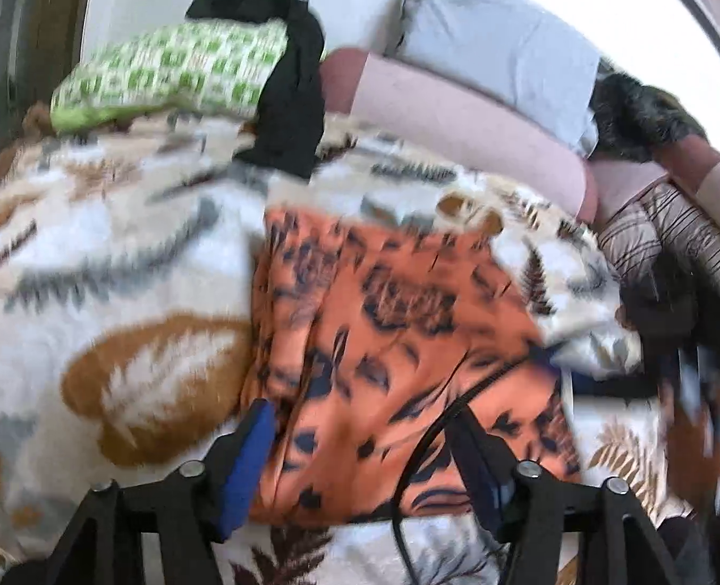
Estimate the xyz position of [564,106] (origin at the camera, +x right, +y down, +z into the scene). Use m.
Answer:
(0.560, -0.529, 0.663)

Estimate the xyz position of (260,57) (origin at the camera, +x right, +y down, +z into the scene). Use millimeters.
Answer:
(-161, -394, 419)

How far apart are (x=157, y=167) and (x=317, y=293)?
34.4 centimetres

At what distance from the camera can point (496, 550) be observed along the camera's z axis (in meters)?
0.154

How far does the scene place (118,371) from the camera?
6.63 inches

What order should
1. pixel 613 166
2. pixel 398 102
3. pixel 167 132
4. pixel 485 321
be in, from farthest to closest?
pixel 613 166
pixel 398 102
pixel 167 132
pixel 485 321

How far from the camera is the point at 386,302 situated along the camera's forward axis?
0.226 meters

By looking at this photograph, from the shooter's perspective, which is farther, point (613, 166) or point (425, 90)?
point (613, 166)

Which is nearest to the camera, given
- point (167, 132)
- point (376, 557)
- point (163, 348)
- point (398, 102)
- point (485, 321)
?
point (376, 557)

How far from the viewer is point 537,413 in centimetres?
18.0

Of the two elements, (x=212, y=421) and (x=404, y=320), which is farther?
(x=404, y=320)

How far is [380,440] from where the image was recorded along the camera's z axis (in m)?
0.152

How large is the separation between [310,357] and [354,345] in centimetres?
2.9

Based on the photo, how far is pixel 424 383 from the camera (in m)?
0.180

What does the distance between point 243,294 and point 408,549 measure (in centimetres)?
22.1

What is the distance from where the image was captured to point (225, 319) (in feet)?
0.750

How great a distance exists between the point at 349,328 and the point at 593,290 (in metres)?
0.558

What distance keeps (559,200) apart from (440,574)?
2.704ft

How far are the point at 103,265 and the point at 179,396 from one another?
0.154m

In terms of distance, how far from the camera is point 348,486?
0.446ft

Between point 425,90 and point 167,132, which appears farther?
point 425,90

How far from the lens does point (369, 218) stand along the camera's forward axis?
41.7cm

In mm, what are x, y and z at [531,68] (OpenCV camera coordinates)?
(440, -593, 613)
